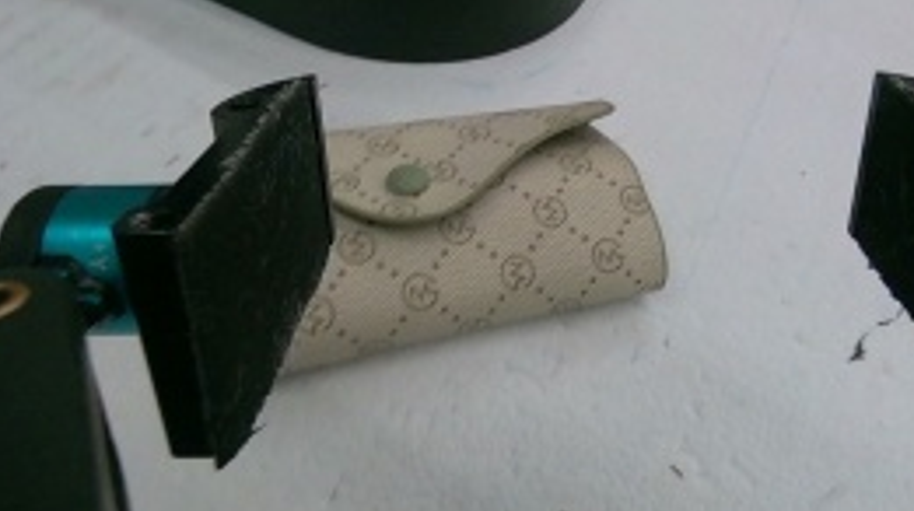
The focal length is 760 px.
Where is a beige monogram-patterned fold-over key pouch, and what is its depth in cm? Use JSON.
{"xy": [499, 232], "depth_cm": 18.7}
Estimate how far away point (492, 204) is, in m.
0.190
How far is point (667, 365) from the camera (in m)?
0.196
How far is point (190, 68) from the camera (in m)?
0.247
